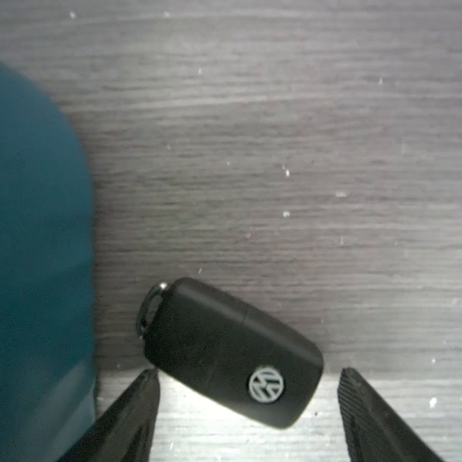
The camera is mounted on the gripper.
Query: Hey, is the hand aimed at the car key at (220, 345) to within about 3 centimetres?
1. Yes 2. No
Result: 1
